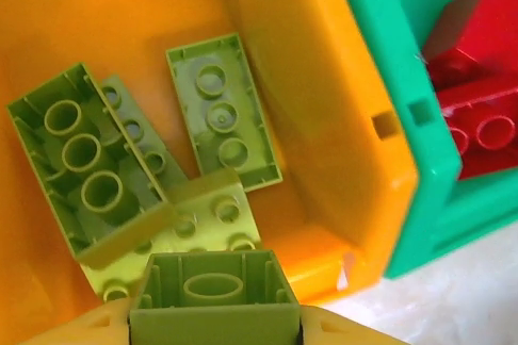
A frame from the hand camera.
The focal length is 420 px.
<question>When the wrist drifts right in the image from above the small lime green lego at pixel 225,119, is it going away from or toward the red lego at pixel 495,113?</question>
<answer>toward</answer>
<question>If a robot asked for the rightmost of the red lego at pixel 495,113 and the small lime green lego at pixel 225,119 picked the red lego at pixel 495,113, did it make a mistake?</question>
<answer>no</answer>
